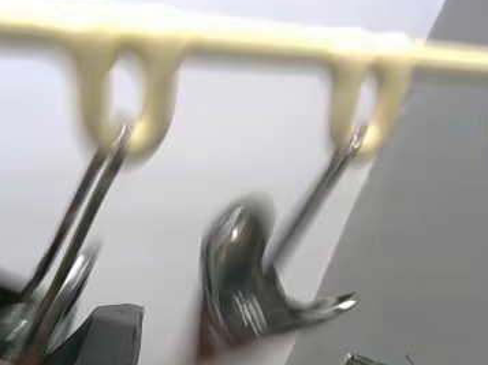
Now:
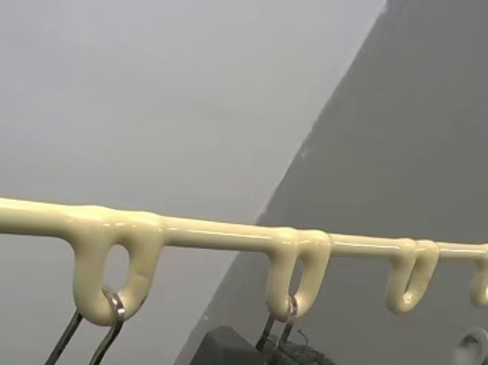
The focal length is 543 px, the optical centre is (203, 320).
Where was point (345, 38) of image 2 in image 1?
out of view
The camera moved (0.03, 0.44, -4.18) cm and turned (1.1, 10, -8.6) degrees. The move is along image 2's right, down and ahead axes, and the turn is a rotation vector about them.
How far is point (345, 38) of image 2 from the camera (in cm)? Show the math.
Match in image 1: out of view, so can't triangulate
Depth by eye ≈ 91.3 cm
